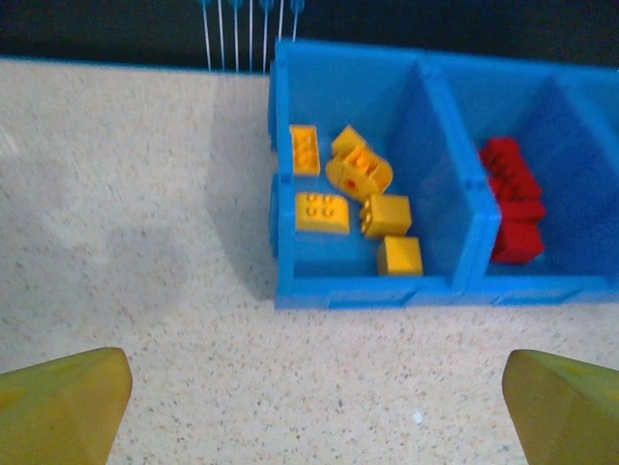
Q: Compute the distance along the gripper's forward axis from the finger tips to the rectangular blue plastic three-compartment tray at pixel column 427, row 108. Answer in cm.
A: 29.6
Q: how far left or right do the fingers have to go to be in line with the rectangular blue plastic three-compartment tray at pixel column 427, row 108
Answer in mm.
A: right: 102
